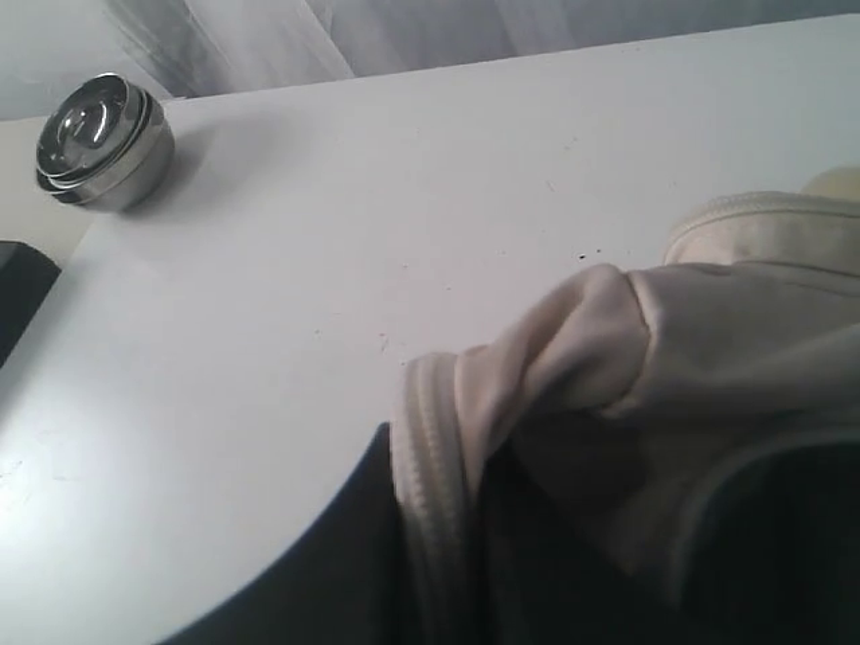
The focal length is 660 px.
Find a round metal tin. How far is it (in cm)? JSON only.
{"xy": [101, 140], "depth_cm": 67.5}
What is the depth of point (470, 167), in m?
0.56
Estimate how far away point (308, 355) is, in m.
0.50
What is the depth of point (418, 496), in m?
0.09
